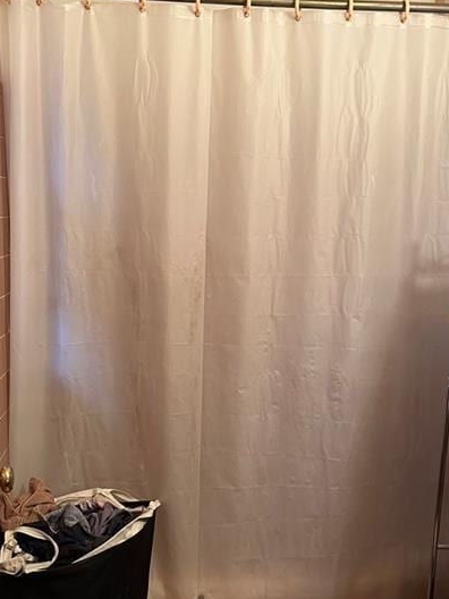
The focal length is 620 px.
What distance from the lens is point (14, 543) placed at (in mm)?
1455

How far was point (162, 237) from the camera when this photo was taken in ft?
5.69

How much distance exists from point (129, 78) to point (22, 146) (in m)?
0.34

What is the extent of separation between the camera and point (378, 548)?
1921mm

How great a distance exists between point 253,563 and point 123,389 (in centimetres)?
68

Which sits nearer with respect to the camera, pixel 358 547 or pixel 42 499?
pixel 42 499

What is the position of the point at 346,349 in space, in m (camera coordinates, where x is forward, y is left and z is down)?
(1.82, -0.35, 0.15)

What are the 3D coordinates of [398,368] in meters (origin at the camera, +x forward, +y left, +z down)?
(1.85, -0.51, 0.20)

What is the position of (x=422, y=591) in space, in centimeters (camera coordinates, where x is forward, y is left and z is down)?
(195, -63, 92)

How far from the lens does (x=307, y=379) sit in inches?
71.8

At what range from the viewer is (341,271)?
179cm

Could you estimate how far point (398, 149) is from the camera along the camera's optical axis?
177 cm

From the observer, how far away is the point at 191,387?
1.79 metres

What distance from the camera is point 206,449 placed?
1.83m

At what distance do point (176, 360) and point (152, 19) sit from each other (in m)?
0.92

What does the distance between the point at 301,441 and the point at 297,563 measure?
15.6 inches

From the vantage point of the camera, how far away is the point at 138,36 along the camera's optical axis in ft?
5.49

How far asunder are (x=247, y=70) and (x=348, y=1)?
12.6 inches

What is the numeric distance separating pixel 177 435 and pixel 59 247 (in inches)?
25.0
